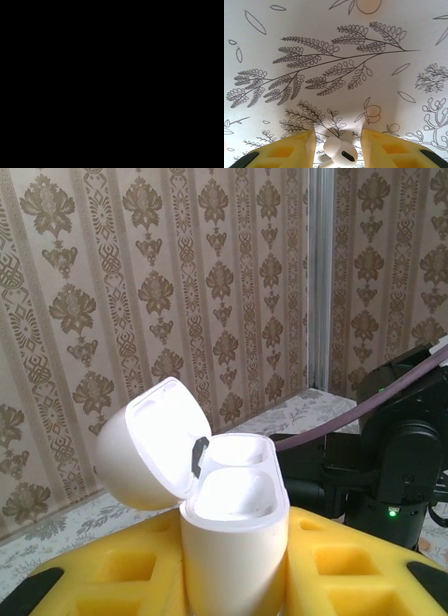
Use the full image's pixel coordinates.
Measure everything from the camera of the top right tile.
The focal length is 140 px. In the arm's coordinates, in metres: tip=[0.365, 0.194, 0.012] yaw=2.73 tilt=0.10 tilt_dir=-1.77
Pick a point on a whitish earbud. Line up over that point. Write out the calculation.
Whitish earbud: at (339, 151)
Where the gripper would land: (338, 136)
Gap right in the picture ≈ 0.001 m
Gap up in the picture ≈ -0.003 m
Picture right, in the arm's axes = (cos(yaw), sin(yaw)) = (cos(2.73), sin(2.73)) = (-0.916, 0.400)
Picture up, in the arm's axes = (-sin(yaw), cos(yaw)) = (-0.400, -0.916)
Move = gap right × picture right + gap up × picture up = 0.001 × (-0.916, 0.400) + (-0.003) × (-0.400, -0.916) = (0.000, 0.003) m
Goal = tip + move = (0.365, 0.194) + (0.000, 0.003) = (0.365, 0.197) m
Length of the move = √(0.000² + 0.003²) = 0.003 m
Already lined up (within 0.02 m)? 0.003 < 0.02, so yes
